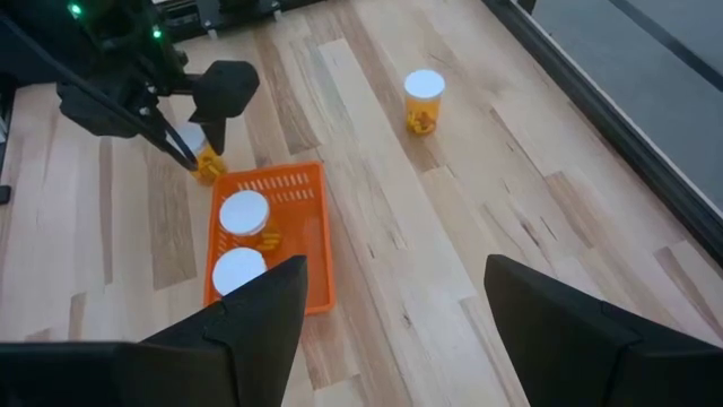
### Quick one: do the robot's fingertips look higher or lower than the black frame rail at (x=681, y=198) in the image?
The robot's fingertips are lower in the image.

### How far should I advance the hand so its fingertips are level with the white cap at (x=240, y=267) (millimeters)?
179 mm forward.

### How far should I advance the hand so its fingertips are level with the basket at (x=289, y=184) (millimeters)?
278 mm forward.

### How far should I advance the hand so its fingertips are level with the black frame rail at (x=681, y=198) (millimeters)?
254 mm forward.

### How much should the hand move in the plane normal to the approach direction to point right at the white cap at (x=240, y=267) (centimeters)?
The alignment correction needed for the white cap at (x=240, y=267) in the tool frame is 11.5 cm left and 10.4 cm down.

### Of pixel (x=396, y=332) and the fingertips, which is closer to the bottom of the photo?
Pixel (x=396, y=332) is nearer the bottom of the photo than the fingertips.

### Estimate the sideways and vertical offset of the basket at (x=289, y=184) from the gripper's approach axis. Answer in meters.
Aligning the claw with the basket at (x=289, y=184) in the gripper frame takes 0.088 m left and 0.061 m down.

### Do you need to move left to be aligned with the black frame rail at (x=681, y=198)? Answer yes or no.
No.

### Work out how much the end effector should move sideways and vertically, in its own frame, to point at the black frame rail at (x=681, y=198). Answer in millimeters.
Move the gripper 315 mm right and 67 mm down.

